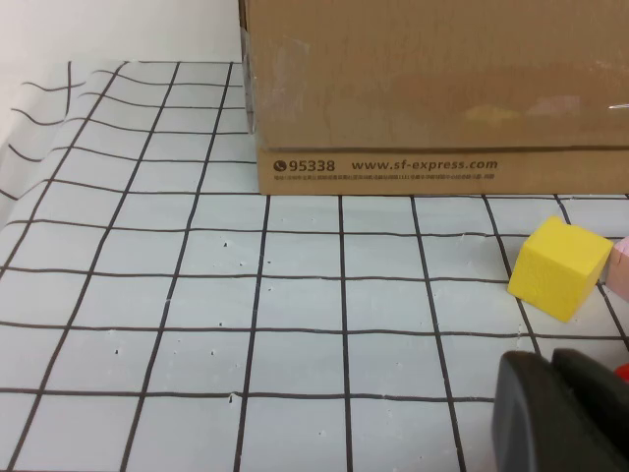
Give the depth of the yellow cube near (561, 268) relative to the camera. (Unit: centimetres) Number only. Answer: 32.5
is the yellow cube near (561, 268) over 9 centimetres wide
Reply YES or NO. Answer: NO
